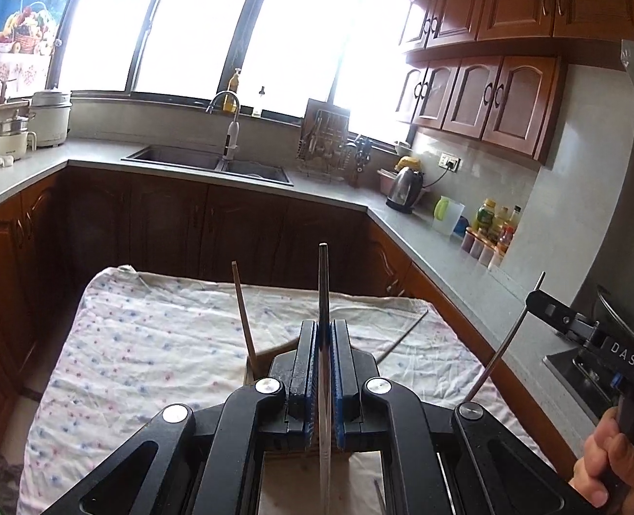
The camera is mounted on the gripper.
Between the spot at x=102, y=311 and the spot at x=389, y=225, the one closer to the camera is the spot at x=102, y=311.
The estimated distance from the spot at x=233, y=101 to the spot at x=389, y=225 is 3.7 feet.
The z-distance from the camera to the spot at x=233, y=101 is 4.9 feet.
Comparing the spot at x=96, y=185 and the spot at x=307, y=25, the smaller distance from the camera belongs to the spot at x=96, y=185.
